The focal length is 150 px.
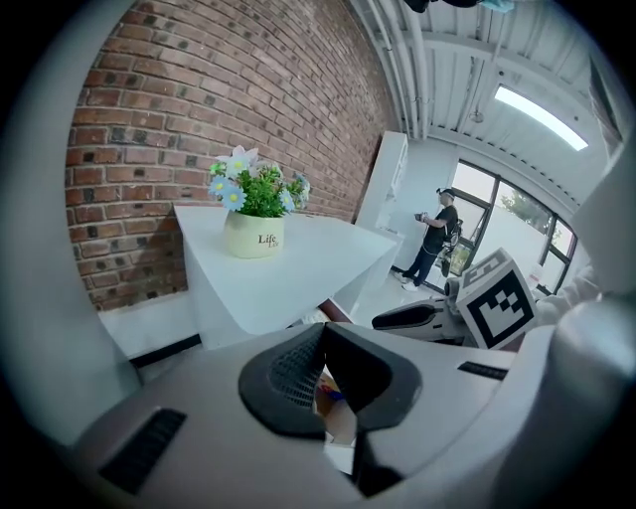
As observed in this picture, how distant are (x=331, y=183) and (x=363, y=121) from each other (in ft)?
2.359

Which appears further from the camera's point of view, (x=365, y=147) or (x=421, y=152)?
(x=421, y=152)

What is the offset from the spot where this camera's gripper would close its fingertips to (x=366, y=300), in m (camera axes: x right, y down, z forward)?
(0.492, 0.464, 1.434)

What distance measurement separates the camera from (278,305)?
0.184 meters

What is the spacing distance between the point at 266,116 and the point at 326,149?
50.8cm

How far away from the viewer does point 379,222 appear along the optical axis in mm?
1797

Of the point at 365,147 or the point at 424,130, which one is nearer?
the point at 365,147

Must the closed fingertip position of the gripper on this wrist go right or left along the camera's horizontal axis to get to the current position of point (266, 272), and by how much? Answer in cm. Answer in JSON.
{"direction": "left", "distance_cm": 9.7}

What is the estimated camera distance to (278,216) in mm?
293

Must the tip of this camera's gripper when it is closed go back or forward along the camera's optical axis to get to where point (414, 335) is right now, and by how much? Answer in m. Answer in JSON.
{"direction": "forward", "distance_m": 0.023}

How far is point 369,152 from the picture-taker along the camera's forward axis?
144.3 centimetres

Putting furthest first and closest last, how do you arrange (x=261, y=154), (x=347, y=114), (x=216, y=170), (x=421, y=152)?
1. (x=421, y=152)
2. (x=347, y=114)
3. (x=261, y=154)
4. (x=216, y=170)

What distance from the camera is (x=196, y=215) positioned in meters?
0.394

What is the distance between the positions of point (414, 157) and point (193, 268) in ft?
10.984

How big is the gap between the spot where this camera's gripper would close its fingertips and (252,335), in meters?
0.087

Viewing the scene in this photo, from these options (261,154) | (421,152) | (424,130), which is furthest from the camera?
(421,152)

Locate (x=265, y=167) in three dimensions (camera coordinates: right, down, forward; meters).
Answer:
(-0.100, -0.159, 0.247)

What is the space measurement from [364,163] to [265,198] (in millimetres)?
1610

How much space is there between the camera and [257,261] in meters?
0.265

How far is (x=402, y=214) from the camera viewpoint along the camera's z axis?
252.0 centimetres

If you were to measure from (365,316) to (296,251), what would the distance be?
1197mm

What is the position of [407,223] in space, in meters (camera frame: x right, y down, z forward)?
(1.617, -0.550, 2.506)

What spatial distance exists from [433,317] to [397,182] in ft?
6.842

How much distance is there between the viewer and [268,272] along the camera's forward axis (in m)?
0.245

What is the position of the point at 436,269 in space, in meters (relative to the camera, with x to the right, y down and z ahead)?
(2.209, 0.321, 2.417)

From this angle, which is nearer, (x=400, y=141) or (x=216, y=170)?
(x=216, y=170)

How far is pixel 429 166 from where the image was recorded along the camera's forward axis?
2.140 meters
